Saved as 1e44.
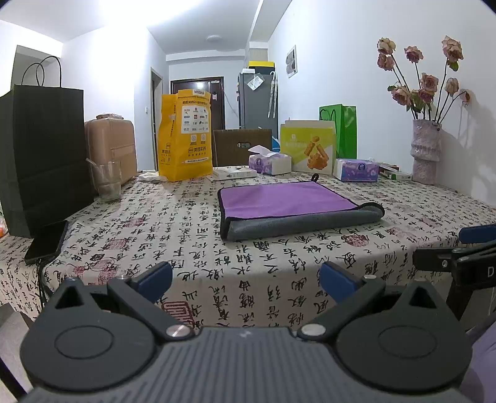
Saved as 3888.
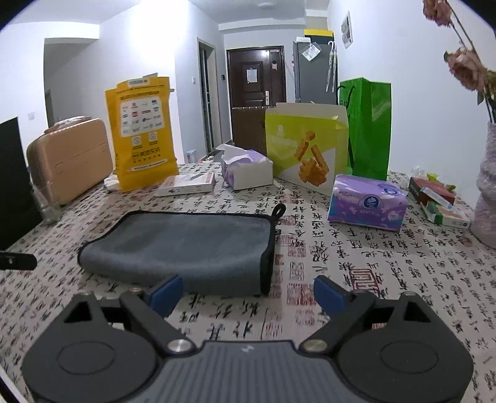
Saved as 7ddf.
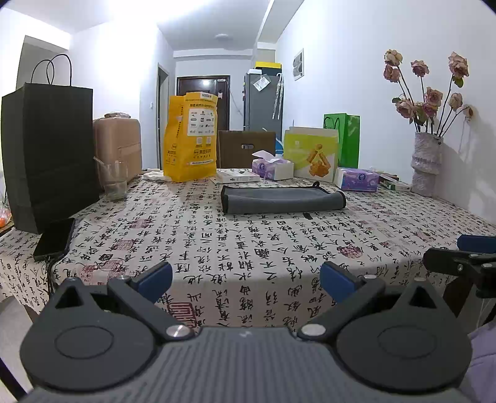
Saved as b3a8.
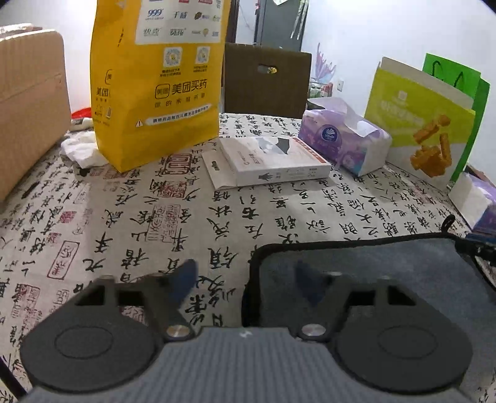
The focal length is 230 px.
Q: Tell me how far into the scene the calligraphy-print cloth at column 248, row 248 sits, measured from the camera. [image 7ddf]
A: 362 mm
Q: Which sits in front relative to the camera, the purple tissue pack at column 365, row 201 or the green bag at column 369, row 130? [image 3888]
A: The purple tissue pack
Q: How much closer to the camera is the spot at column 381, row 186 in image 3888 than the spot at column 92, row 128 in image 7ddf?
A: 156 mm
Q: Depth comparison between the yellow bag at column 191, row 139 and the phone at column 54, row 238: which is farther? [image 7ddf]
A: The yellow bag
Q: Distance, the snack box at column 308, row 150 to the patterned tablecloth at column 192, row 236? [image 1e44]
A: 613 mm
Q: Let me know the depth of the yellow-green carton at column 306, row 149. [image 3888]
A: 480 mm
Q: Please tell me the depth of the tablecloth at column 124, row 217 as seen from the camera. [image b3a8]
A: 210 mm
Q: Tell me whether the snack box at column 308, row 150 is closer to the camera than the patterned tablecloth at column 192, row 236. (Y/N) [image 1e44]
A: N
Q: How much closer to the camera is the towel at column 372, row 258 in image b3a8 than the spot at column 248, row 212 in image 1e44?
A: 259 mm
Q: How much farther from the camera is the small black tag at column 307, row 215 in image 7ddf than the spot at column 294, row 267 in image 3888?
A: 197 mm
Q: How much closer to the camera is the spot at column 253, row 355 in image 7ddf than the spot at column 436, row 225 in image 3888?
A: 304 mm
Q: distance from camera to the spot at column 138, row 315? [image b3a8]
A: 135 mm
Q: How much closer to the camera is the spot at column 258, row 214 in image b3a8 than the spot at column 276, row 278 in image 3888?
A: 48 mm
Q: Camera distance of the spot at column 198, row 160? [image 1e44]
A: 784 mm
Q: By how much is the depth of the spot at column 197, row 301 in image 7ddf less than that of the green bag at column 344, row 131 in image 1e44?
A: 532 mm
